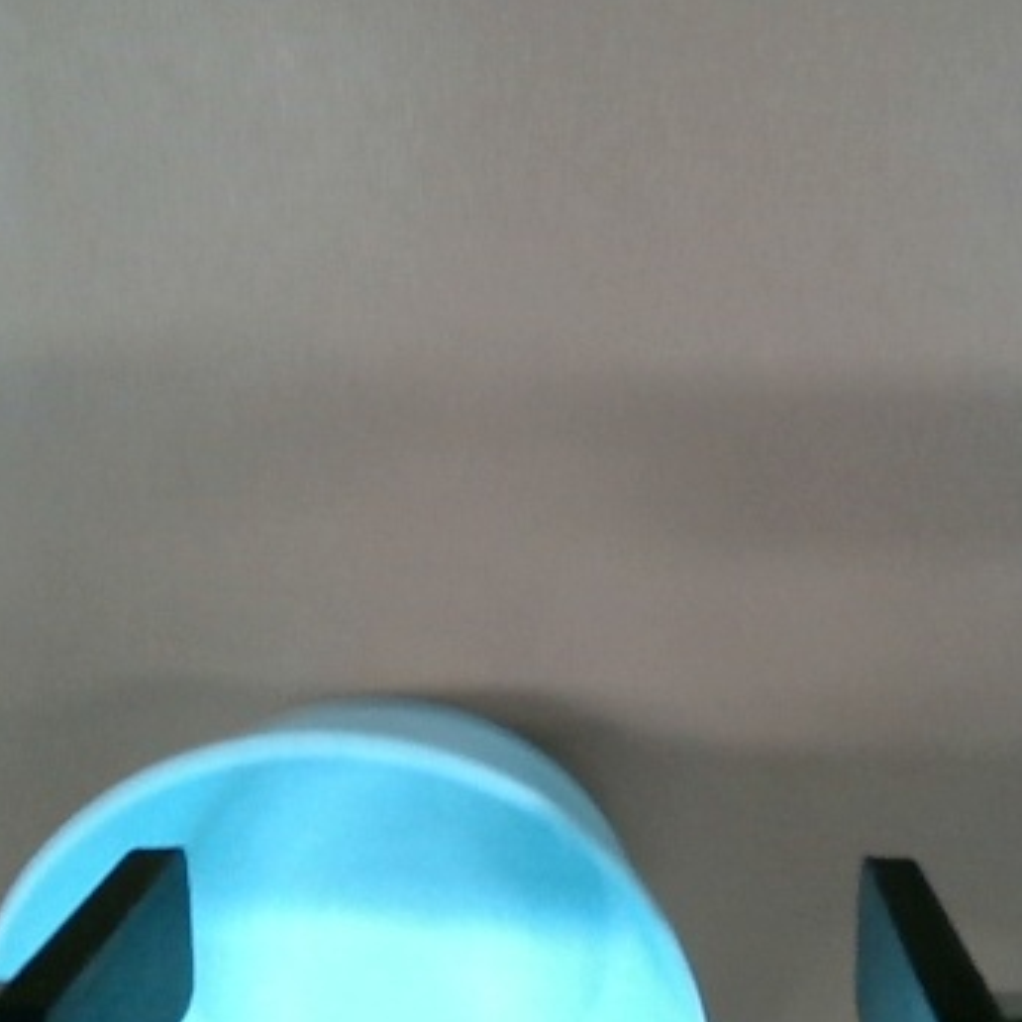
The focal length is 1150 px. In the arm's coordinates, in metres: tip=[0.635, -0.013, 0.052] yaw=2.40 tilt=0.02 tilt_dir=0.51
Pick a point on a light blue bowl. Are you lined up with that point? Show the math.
Light blue bowl: at (441, 975)
Going straight down, the gripper lands at: (545, 793)
Gap right in the picture ≈ -0.023 m
Gap up in the picture ≈ -0.049 m
Picture right, in the arm's axes = (cos(yaw), sin(yaw)) = (cos(2.40), sin(2.40)) = (-0.737, 0.675)
Picture up, in the arm's axes = (-sin(yaw), cos(yaw)) = (-0.675, -0.737)
Move = gap right × picture right + gap up × picture up = -0.023 × (-0.737, 0.675) + (-0.049) × (-0.675, -0.737) = (0.050, 0.021) m
Target = tip + move = (0.635, -0.013) + (0.050, 0.021) = (0.685, 0.008) m
Distance to move = √(0.050² + 0.021²) = 0.054 m
Lined up (within 0.02 m)? 0.054 ≥ 0.02, so no
